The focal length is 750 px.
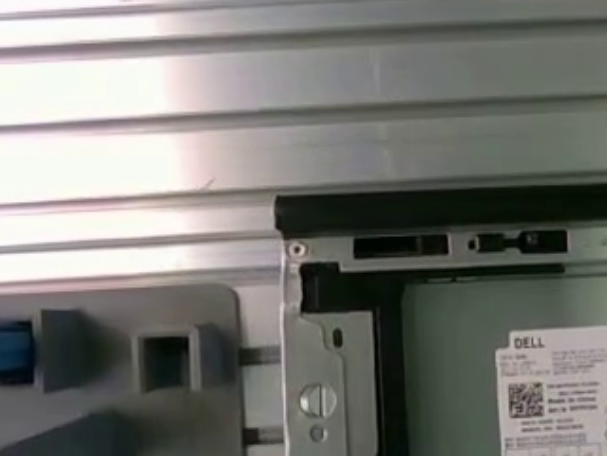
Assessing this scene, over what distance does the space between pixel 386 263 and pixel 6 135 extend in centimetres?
26.2

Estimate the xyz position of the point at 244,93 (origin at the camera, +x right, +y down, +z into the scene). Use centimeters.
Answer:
(-2.9, -6.7, 38.9)

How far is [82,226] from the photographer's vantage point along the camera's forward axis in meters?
0.389

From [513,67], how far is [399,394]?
232 millimetres

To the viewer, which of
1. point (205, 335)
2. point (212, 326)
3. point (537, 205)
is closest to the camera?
point (537, 205)

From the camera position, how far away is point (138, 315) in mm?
377

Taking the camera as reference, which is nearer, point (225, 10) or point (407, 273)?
point (407, 273)

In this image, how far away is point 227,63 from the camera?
15.40 inches

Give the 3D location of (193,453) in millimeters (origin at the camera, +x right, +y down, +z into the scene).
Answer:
(-53, 110, 366)

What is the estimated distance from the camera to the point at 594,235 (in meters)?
0.203

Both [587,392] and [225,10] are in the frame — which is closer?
[587,392]

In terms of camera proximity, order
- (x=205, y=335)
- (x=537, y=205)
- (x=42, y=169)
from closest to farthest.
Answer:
(x=537, y=205) < (x=205, y=335) < (x=42, y=169)

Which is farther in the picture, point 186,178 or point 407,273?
point 186,178

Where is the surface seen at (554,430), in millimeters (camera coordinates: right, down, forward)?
(73, 59, 208)

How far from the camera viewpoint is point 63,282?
0.387m

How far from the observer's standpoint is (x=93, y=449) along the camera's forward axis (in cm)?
34.5

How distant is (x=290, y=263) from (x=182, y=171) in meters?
0.190

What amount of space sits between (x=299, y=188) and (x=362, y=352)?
0.187 meters

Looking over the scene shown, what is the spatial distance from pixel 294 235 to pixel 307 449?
0.059m

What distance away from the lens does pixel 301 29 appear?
39.0 cm

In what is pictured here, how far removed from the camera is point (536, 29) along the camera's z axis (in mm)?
380

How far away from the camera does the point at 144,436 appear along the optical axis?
0.369 meters

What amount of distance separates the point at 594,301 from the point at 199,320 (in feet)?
0.702
